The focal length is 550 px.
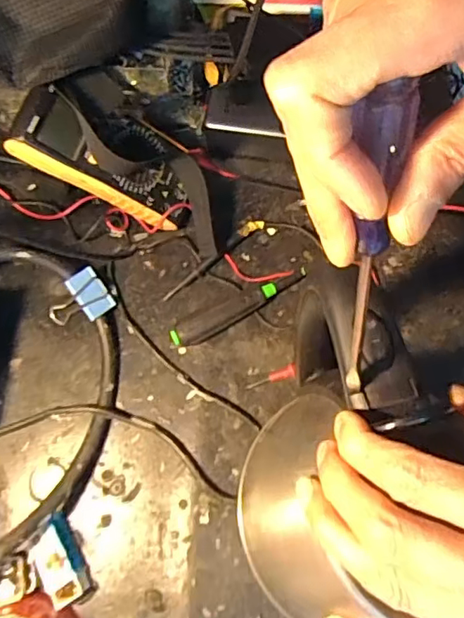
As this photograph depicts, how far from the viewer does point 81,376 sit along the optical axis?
0.488 meters

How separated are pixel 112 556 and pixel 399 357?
298 millimetres

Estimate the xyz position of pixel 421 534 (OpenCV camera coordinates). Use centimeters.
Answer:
(6.9, 7.8, 21.7)

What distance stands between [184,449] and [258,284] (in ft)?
0.492

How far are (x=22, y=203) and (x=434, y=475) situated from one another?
1.455ft

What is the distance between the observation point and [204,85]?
22.17 inches

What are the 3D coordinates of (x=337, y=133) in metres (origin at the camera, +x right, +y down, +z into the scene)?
(0.029, -0.049, 0.144)

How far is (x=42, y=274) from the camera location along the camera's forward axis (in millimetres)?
515

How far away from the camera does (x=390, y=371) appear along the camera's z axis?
0.912 feet

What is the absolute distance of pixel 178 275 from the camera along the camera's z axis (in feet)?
1.699

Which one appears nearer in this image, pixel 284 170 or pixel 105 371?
pixel 105 371

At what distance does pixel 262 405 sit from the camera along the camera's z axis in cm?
48.7

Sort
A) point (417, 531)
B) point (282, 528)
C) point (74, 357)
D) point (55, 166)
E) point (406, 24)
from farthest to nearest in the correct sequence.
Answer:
point (74, 357), point (55, 166), point (282, 528), point (417, 531), point (406, 24)

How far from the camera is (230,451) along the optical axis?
47.6 centimetres

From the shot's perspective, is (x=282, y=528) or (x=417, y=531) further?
(x=282, y=528)

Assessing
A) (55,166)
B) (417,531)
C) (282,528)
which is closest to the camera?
(417,531)

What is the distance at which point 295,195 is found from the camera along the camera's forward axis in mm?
527

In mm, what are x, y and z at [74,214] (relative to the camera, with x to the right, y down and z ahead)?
(-155, -97, 534)

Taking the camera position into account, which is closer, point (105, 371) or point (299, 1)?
point (105, 371)

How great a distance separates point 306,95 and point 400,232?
0.188ft

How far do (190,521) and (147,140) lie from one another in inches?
12.54

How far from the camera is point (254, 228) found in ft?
1.707

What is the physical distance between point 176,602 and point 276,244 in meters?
0.293
